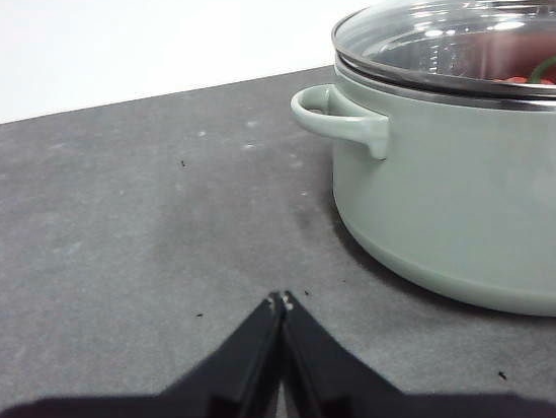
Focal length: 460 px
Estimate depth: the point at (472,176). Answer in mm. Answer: 224
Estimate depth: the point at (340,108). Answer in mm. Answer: 280
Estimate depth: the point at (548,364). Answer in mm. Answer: 245
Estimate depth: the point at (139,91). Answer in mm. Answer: 741
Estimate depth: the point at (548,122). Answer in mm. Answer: 198
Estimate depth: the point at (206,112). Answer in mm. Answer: 654
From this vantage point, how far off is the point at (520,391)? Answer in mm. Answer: 234
